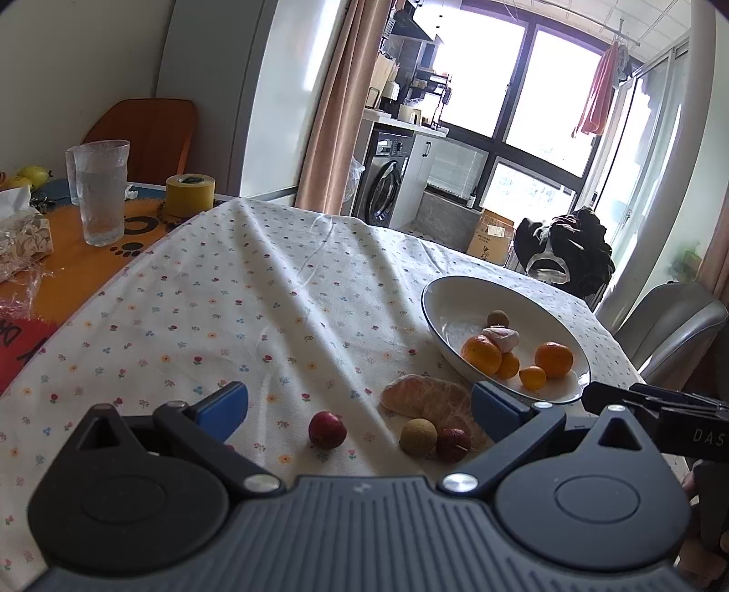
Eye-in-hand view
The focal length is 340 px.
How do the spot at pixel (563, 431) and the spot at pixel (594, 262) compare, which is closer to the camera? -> The spot at pixel (563, 431).
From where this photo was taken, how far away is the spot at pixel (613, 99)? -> Around 147 centimetres.
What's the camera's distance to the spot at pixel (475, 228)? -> Its depth is about 267 centimetres.
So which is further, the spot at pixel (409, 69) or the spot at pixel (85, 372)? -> The spot at pixel (409, 69) is more distant.
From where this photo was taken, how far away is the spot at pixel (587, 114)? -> The depth is 153 centimetres.
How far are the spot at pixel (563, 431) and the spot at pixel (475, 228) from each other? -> Best guess: 282 centimetres.
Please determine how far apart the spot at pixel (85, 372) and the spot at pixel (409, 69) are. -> The distance is about 306 centimetres.
